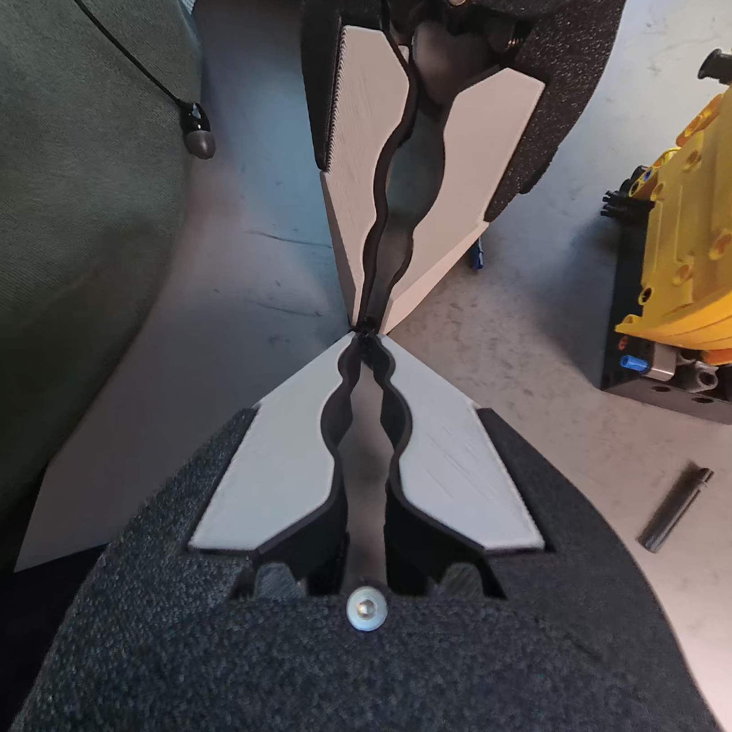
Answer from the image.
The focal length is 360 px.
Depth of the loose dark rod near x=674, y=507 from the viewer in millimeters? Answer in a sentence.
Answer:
Measured from the camera, the loose dark rod near x=674, y=507 is 148 mm away.
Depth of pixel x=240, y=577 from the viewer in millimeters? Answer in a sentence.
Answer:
Measured from the camera, pixel x=240, y=577 is 59 mm away.
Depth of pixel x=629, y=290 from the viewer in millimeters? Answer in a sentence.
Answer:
Measured from the camera, pixel x=629, y=290 is 162 mm away.
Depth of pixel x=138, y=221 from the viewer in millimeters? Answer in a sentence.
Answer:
Measured from the camera, pixel x=138, y=221 is 159 mm away.
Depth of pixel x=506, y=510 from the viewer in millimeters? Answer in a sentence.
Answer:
Measured from the camera, pixel x=506, y=510 is 69 mm away.
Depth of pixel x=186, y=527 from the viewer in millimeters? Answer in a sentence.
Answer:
Measured from the camera, pixel x=186, y=527 is 66 mm away.
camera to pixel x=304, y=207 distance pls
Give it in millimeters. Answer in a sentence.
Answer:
In this image, the depth of pixel x=304, y=207 is roughly 190 mm.
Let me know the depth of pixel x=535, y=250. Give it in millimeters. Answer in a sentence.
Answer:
The distance from the camera to pixel x=535, y=250 comes out to 182 mm.
